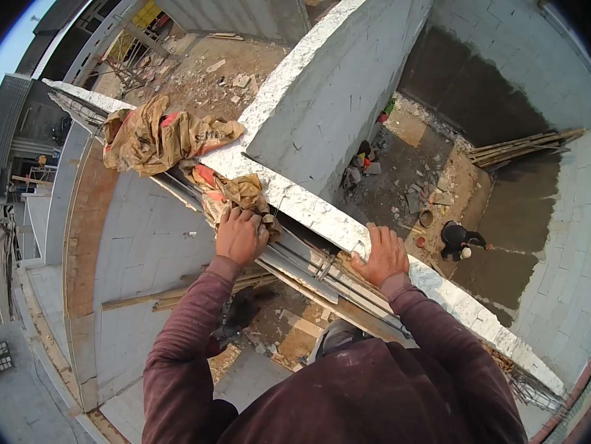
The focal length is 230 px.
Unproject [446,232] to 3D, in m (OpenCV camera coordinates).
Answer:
(3.000, 0.150, 3.794)

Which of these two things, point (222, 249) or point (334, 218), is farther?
point (334, 218)

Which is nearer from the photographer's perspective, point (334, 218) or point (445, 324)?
point (445, 324)

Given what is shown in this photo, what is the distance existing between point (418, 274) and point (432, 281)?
1.70 inches

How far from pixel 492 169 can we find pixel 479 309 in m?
5.693

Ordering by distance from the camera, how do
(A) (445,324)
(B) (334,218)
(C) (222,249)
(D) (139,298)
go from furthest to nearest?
(D) (139,298) → (B) (334,218) → (C) (222,249) → (A) (445,324)

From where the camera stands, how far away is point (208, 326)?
13.56 inches

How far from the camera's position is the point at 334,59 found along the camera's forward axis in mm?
613

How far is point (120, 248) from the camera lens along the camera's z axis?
48.74 inches

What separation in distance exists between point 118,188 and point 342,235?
49.79 inches

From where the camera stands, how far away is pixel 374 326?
0.529m

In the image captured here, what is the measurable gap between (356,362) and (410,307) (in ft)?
0.525

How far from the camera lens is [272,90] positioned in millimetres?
526

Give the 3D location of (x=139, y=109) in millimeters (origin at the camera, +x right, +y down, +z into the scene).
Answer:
(-545, -410, 589)

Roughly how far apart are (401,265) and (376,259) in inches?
2.33

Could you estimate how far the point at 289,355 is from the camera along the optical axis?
461.4 cm

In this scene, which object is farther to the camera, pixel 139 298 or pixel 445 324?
pixel 139 298

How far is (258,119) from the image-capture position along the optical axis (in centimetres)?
53.3

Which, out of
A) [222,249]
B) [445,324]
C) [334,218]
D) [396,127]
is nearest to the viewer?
[445,324]

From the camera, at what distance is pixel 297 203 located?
0.520 m

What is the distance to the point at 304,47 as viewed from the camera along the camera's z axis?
1.677 feet

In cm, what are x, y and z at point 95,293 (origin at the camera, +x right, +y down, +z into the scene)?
(-145.5, 47.9, 110.3)

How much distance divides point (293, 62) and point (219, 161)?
1.140 feet
